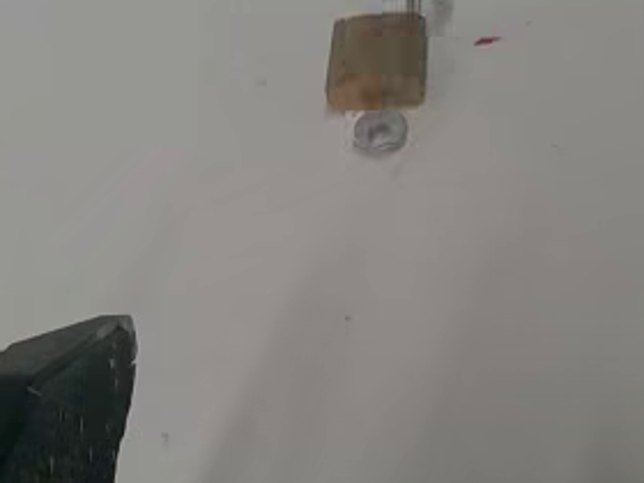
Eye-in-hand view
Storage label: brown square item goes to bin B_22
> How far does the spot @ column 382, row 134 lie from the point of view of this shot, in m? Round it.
0.21 m
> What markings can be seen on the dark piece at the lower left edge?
It has small pale flecks and scuff marks on it.
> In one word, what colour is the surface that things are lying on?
White
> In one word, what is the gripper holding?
Nothing
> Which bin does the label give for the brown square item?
The label gives bin B_22.
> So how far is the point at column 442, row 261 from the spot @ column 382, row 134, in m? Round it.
0.04 m
